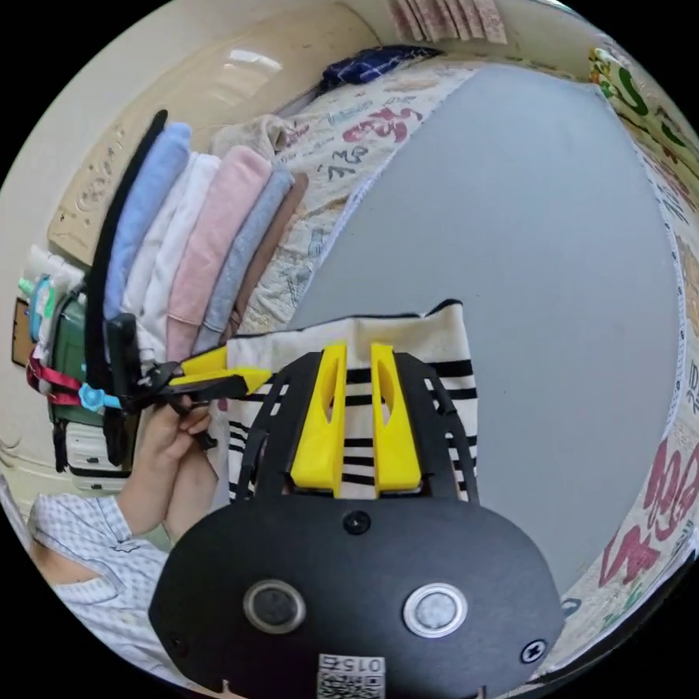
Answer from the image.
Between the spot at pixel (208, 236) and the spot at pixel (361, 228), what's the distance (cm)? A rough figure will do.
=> 38 cm
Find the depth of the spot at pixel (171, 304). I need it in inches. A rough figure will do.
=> 17 in
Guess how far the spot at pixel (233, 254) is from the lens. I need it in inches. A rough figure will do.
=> 20 in
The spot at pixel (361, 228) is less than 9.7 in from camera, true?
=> nope
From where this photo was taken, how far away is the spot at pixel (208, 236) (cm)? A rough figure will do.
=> 46 cm
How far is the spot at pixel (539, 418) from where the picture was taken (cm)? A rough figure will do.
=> 20 cm
